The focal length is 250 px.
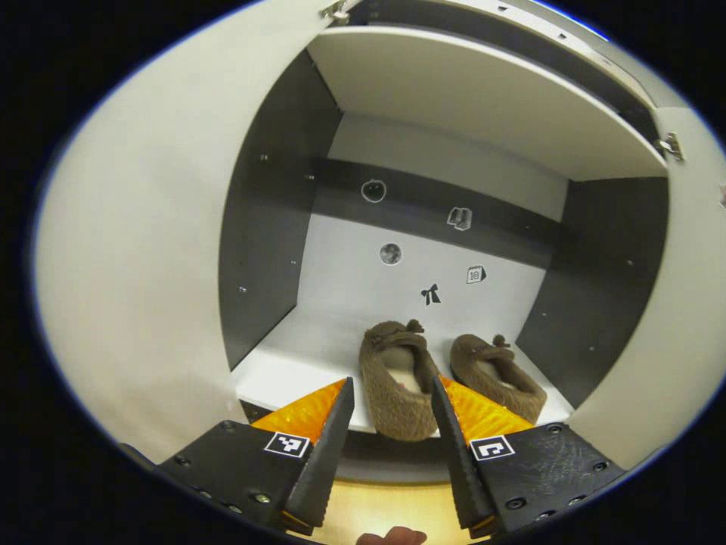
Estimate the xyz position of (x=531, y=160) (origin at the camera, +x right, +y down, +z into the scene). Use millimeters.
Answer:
(282, -228, 304)

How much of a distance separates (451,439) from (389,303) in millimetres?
373

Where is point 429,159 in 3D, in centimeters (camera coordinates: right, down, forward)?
(10.1, -21.2, 34.7)

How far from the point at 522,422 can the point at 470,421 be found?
2.4 cm

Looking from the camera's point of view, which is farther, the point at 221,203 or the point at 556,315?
the point at 556,315

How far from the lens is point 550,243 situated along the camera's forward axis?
36.4 cm

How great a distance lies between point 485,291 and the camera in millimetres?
417

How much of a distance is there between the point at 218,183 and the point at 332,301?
0.333 meters

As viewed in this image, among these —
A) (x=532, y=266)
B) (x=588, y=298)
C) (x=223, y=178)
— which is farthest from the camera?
(x=532, y=266)

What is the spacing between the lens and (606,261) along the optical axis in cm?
22.3

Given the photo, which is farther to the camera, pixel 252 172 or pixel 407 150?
pixel 407 150

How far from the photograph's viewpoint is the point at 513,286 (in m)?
0.407

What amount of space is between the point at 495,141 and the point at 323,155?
0.280m

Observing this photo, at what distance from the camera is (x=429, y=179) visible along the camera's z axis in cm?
35.9

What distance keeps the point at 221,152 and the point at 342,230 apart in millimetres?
275

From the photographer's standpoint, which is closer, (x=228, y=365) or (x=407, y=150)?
(x=228, y=365)

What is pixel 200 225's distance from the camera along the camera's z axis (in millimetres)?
159

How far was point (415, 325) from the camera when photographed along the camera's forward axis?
0.966 ft

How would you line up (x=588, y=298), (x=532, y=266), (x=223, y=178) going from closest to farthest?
(x=223, y=178) < (x=588, y=298) < (x=532, y=266)

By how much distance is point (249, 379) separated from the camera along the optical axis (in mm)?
237

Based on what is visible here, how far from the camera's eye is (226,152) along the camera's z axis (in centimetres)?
15.4

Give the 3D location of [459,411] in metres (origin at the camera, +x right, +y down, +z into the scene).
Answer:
(0.043, 0.076, 0.092)

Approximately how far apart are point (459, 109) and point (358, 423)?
43.0 cm
